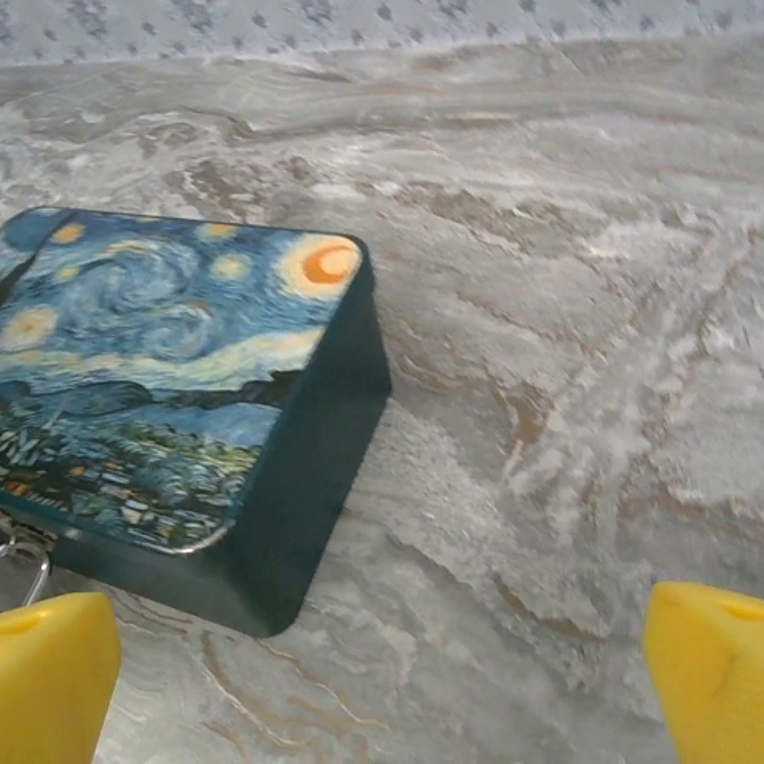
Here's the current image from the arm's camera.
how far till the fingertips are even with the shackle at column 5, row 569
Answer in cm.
12.4
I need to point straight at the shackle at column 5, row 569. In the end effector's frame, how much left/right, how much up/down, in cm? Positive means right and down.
[-14.9, 10.2]
